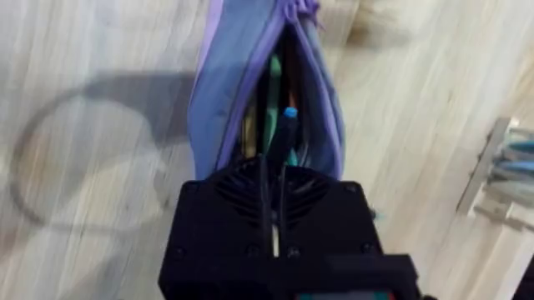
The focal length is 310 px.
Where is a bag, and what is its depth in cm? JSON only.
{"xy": [256, 28], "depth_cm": 19.2}
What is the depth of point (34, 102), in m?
0.241
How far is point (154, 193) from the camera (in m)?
0.282
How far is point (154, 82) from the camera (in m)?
0.261
